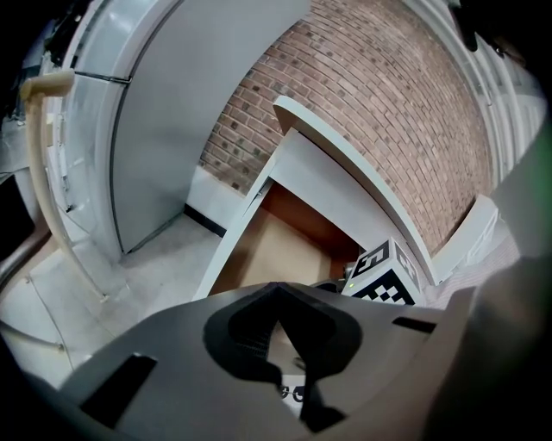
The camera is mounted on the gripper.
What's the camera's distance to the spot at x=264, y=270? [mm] 275
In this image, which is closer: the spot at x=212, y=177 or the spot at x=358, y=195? spot at x=358, y=195
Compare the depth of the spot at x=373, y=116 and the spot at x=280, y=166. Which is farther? spot at x=373, y=116
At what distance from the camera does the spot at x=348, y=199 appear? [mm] 196
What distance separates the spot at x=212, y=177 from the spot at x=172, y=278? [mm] 601
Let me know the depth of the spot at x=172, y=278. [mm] 493
